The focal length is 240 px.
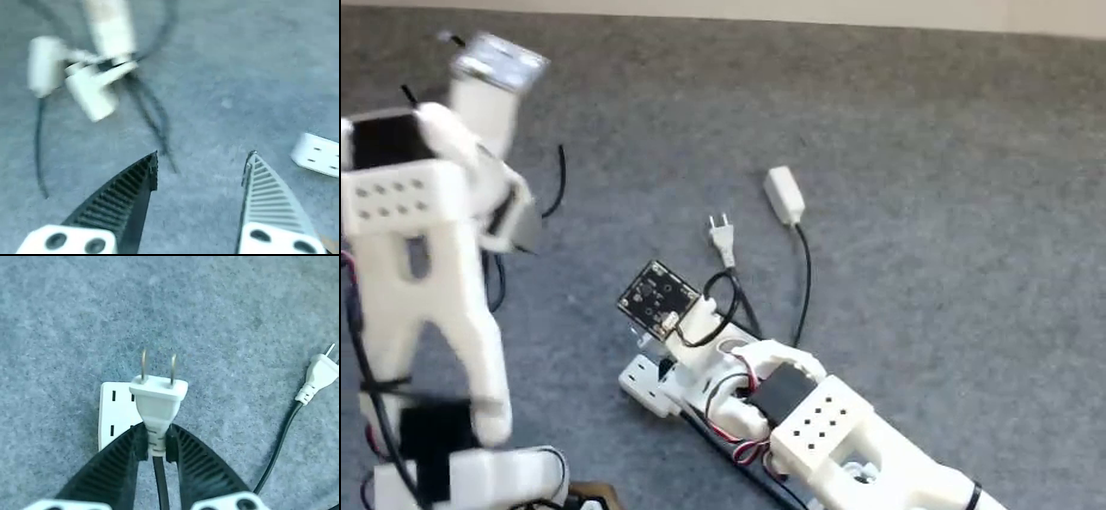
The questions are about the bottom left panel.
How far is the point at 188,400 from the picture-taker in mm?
173

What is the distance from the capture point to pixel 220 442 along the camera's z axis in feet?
0.561

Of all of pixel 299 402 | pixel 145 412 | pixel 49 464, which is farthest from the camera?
pixel 299 402

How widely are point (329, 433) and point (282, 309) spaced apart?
0.102 m

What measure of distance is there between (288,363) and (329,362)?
0.091 ft

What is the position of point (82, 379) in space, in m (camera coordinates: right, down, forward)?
(-0.065, -0.003, 0.169)

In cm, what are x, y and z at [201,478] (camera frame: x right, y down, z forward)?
(1.0, 3.5, 8.8)

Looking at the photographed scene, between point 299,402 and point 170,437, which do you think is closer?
point 170,437

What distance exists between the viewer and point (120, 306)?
18.0 centimetres

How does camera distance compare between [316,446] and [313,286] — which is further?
[313,286]

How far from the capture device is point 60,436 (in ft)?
0.533

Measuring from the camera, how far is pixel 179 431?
0.384 feet

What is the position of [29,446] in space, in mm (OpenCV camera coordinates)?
(-97, 42, 159)

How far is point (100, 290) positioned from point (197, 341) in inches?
3.24

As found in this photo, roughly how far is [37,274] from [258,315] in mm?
171

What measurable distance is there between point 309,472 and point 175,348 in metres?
0.134

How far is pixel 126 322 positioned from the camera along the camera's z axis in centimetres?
17.9

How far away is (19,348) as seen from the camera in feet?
0.555

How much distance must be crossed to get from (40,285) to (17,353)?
54 millimetres

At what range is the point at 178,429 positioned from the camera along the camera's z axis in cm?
11.9

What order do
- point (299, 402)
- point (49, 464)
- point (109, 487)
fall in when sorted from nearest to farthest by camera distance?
point (109, 487) → point (49, 464) → point (299, 402)

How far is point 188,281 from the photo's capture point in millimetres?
188

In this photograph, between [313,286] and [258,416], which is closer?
[258,416]
